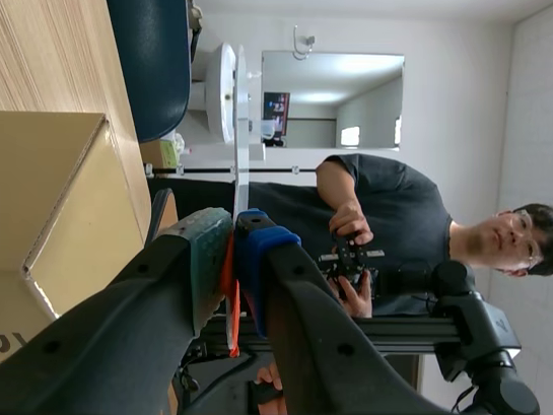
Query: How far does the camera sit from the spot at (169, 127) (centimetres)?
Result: About 61.1 centimetres from the camera.
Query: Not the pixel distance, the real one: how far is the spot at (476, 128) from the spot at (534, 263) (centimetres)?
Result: Approximately 173.5 centimetres.
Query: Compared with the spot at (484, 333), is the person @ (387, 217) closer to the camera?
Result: No
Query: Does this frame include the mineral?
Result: No
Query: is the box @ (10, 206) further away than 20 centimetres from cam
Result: No
